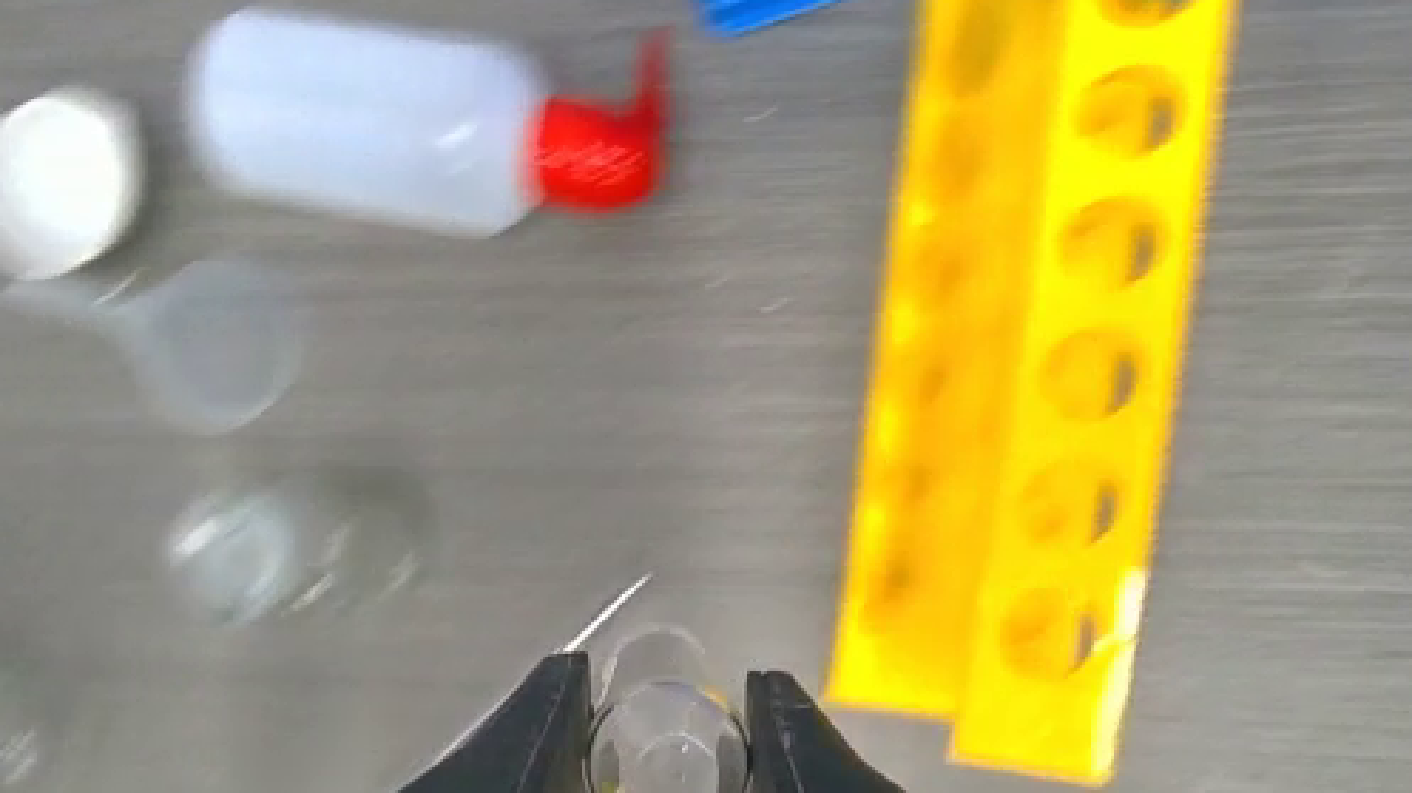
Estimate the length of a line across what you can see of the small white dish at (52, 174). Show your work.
Actual size ≈ 6.5 cm
Edges: (17, 107), (93, 259)
Size in the image = √((93 − 17)² + (259 − 107)²) = 170 px
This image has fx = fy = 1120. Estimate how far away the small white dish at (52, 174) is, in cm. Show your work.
Distance = focal length × actual size ÷ size in the image = 1120 × 6.5 ÷ 170 = 42.8 cm
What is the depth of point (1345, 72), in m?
0.340
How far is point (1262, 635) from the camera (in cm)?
34.7
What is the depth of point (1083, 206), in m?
0.268
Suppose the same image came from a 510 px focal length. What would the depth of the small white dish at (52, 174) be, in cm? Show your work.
Distance = focal length × actual size ÷ size in the image = 510 × 6.5 ÷ 170 = 19.5 cm
